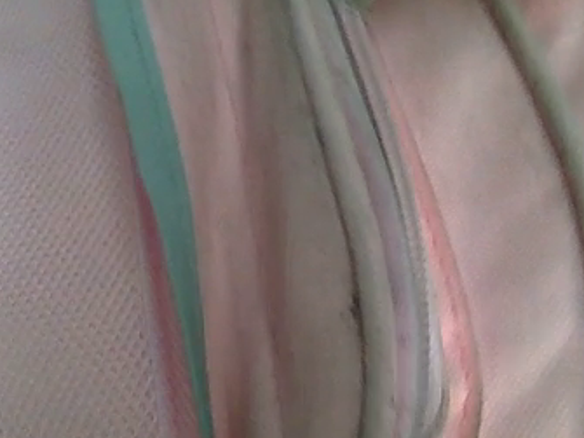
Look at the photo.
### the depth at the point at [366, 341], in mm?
Somewhere near 112 mm.

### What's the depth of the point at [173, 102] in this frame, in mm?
137 mm or so.

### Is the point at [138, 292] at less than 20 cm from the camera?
yes

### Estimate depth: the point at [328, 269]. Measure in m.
I'd say 0.119 m.

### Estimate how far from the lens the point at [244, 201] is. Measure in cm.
Close to 13.1 cm.

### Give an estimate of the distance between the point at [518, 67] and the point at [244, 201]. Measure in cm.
It's about 6.2 cm.

